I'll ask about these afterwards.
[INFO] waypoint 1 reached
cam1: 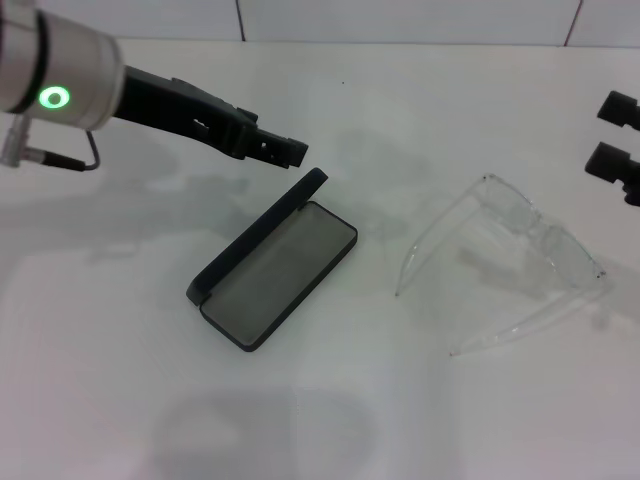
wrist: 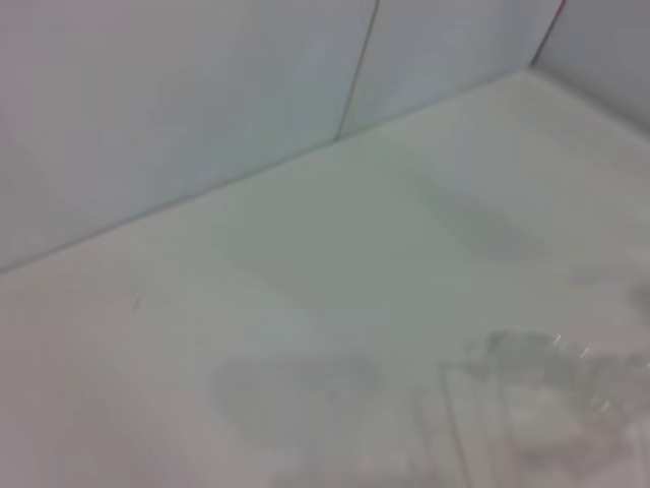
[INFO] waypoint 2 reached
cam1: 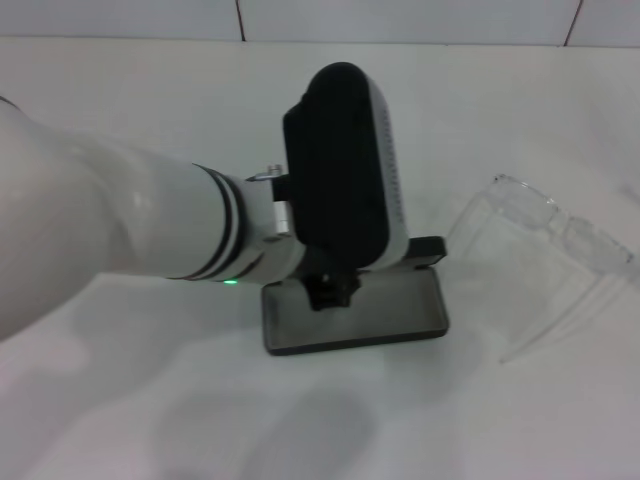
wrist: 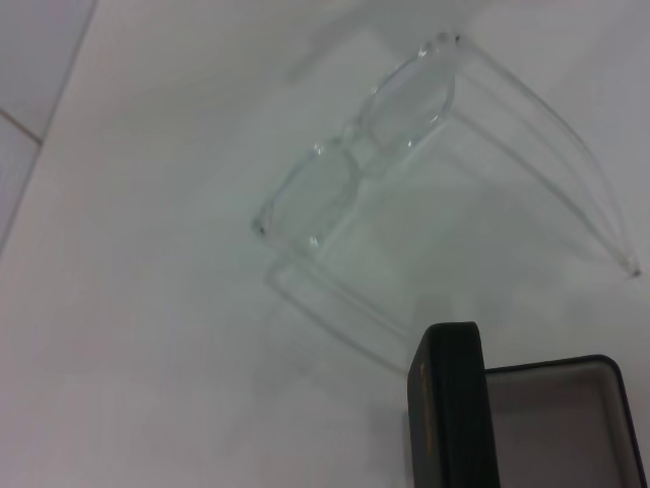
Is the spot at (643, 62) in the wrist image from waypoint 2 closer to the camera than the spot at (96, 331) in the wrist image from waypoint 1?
yes
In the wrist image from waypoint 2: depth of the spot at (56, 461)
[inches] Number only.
14.0
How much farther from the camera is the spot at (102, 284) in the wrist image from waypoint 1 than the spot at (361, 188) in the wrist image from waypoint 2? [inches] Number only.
2.4
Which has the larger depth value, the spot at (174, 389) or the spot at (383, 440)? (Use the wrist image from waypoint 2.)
spot at (174, 389)
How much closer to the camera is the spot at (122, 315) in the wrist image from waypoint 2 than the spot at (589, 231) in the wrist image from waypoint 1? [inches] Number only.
8.8
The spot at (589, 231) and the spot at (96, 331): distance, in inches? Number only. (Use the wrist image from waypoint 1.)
18.3
